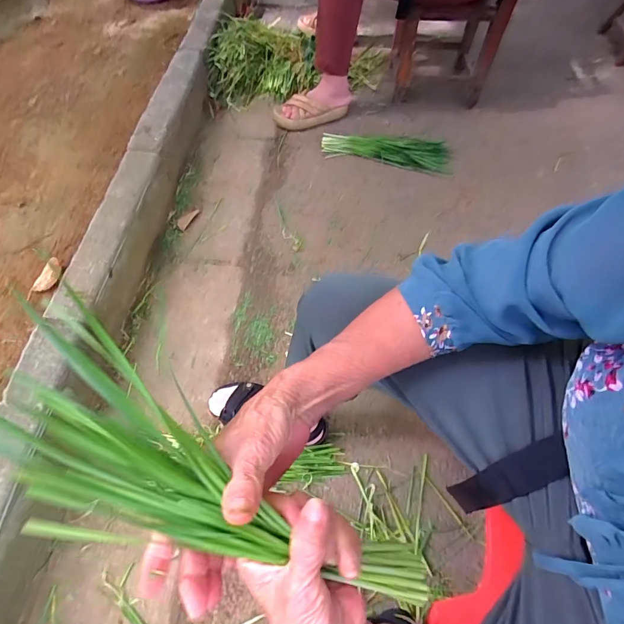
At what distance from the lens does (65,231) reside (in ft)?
3.232

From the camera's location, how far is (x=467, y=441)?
0.362 metres

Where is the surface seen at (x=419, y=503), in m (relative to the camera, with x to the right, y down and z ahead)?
(0.191, 0.343, 0.690)

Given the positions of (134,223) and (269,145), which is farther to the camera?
(269,145)

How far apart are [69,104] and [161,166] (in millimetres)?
587

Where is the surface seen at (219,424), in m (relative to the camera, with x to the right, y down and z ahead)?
(-0.184, 0.222, 0.762)

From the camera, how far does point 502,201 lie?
3.473 ft

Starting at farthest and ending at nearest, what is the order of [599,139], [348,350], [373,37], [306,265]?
1. [373,37]
2. [599,139]
3. [306,265]
4. [348,350]

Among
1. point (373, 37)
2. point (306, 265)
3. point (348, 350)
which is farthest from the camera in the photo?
point (373, 37)

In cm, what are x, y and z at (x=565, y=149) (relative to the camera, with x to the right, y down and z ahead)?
(74.3, -47.7, 112.9)

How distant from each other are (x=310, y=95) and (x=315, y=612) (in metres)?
1.323

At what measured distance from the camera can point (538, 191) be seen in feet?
3.542

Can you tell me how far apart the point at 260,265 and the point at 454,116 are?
2.763 ft

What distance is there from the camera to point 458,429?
36.3cm

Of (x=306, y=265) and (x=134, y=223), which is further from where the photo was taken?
(x=306, y=265)

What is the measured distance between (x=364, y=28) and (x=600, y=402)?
68.95 inches

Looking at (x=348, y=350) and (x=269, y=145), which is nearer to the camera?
(x=348, y=350)

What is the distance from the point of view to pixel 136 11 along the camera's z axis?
64.35 inches

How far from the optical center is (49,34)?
5.045ft

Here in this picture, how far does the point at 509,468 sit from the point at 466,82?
123.5 centimetres

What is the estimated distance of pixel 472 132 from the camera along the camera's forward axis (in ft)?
3.866

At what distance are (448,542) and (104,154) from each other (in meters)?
1.313

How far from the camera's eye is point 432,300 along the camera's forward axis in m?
0.321
